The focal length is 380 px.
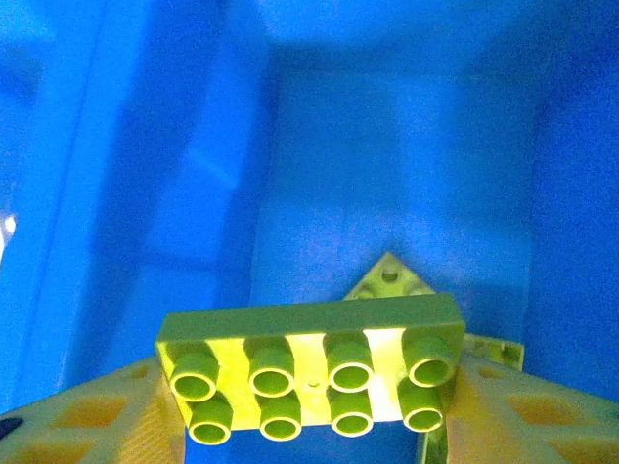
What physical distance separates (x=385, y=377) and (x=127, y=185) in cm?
7.9

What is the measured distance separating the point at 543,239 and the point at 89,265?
0.163 m

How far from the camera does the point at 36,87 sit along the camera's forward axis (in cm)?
22.0

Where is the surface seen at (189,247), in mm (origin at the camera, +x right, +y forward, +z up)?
(-42, 132, -5)

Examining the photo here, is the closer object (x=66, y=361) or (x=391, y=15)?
(x=66, y=361)

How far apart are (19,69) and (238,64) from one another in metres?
0.145

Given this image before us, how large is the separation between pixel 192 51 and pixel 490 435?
4.99 inches

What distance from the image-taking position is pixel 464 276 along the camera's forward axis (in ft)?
0.553

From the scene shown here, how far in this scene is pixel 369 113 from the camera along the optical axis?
0.186m

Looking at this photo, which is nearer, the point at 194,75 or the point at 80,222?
the point at 80,222

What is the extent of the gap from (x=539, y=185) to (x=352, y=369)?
0.434 feet

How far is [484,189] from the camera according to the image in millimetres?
171

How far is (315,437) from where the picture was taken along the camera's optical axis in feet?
0.563

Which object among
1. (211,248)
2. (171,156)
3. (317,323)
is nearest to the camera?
(317,323)

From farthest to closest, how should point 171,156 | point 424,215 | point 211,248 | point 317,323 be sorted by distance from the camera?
point 424,215 → point 211,248 → point 171,156 → point 317,323

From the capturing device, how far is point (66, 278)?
0.275 feet

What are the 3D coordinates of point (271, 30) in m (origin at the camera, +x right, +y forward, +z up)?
(-0.017, 0.169, 0.089)

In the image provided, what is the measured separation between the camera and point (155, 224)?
0.112 m

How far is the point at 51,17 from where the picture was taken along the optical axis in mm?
182

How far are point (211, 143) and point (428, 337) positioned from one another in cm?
10.1

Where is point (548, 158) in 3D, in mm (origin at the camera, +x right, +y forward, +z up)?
(100, 159, 31)

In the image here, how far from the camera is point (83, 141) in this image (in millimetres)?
89

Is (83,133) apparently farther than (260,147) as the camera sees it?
No
